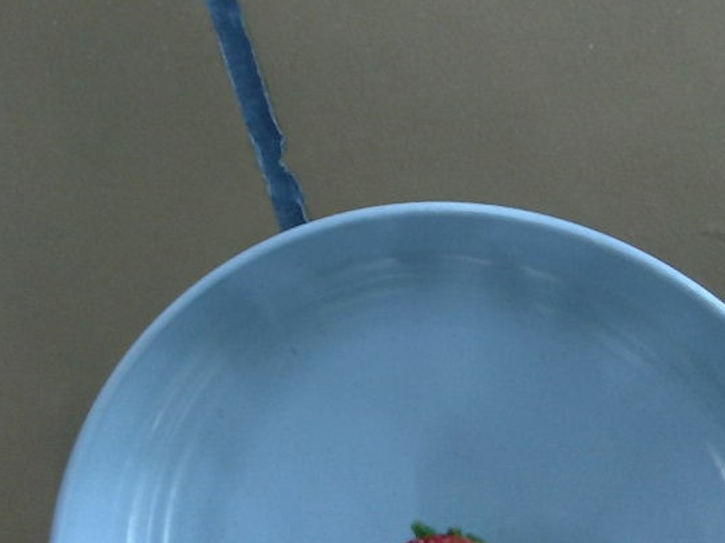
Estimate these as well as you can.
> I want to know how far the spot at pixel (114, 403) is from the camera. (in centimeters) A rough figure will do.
16
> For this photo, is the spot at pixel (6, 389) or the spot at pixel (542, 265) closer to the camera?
spot at pixel (542, 265)
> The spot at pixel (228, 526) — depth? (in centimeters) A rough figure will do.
18
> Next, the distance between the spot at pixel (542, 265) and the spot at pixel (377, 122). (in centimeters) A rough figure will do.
6
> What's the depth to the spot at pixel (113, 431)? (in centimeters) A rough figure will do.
17
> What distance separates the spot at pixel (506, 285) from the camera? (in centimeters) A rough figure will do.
16
